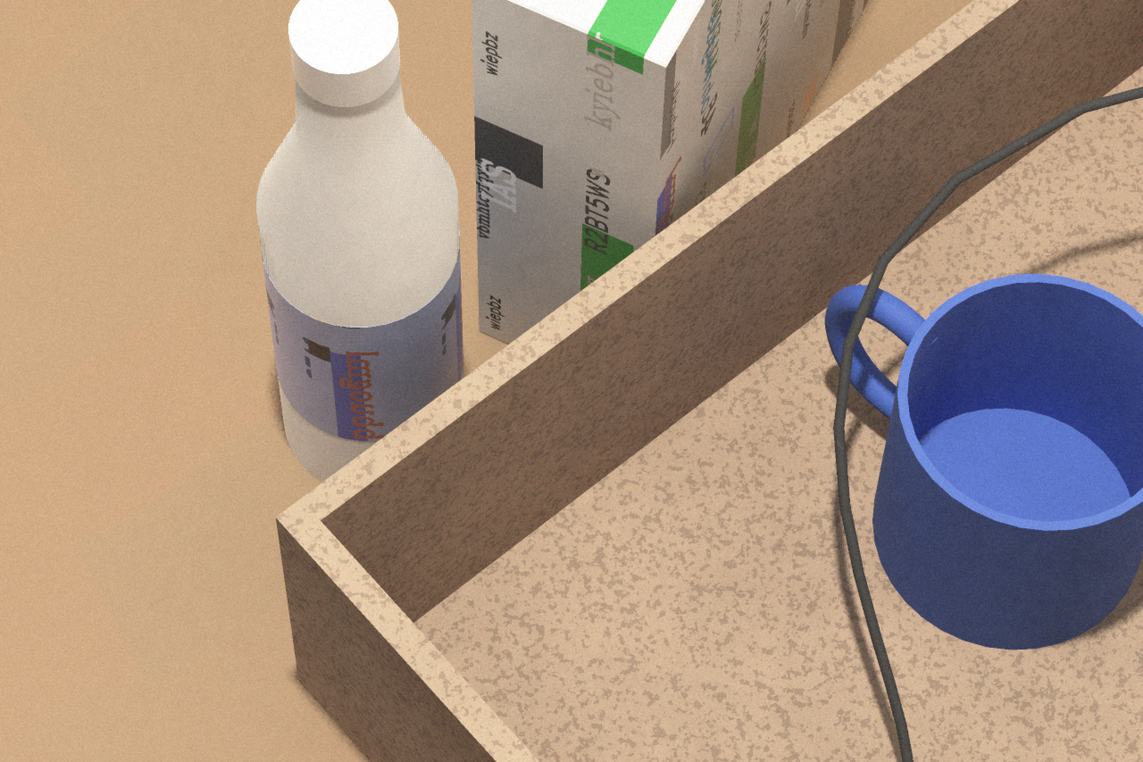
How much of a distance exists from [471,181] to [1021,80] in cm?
19.2

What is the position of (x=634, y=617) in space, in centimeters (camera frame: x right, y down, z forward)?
(2.0, 7.6, 114.9)

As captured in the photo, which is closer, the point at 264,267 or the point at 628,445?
the point at 264,267

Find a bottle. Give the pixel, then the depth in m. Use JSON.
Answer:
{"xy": [356, 243], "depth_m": 1.038}

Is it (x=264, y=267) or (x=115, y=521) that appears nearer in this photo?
(x=264, y=267)

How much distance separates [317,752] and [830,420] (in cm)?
20.3

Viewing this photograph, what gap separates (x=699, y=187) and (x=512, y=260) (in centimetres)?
6.8

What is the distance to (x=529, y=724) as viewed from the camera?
3.712 ft

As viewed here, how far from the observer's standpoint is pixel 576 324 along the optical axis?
41.95 inches

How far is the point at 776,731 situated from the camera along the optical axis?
3.712 feet

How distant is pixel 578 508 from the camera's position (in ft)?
3.83

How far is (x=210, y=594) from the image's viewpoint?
1.15 metres

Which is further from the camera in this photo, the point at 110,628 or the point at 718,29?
the point at 110,628

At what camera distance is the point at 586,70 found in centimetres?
102.8

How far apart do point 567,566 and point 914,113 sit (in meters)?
0.18

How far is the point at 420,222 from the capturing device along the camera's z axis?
41.10 inches

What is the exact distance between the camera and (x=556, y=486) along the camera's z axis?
1.15 m

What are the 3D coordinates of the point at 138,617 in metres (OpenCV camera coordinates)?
(-0.139, 0.076, 1.150)
